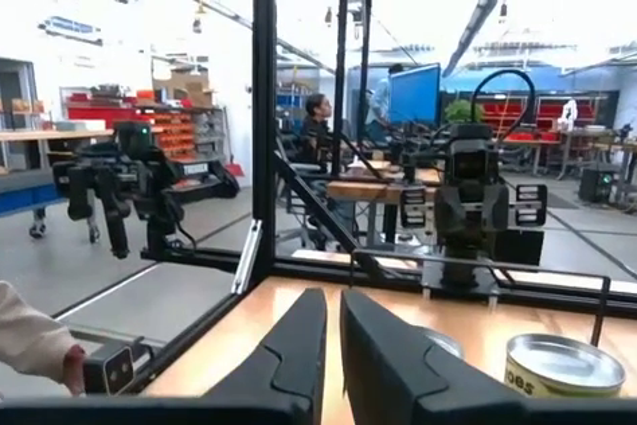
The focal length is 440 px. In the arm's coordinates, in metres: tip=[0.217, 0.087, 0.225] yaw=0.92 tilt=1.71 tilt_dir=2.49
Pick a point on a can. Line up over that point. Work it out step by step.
Can: at (558, 367)
Where the gripper would land: below the image
Offset right in the image: about 0.160 m
Offset up in the image: about 0.150 m
Image right, in the arm's axes = (cos(yaw), sin(yaw)) = (cos(0.92), sin(0.92)) = (0.606, 0.796)
Image up, in the arm's axes = (-sin(yaw), cos(yaw)) = (-0.796, 0.606)
Move = offset right * image right + offset up * image up = 0.160 * (0.606, 0.796) + 0.150 * (-0.796, 0.606) = (-0.022, 0.218) m
Goal = tip + move = (0.217, 0.087) + (-0.022, 0.218) = (0.195, 0.305) m
Length of the move = sqrt((-0.022)^2 + 0.218^2) = 0.219 m
Lined up before the move (within 0.02 m)? 0.219 >= 0.02, so no
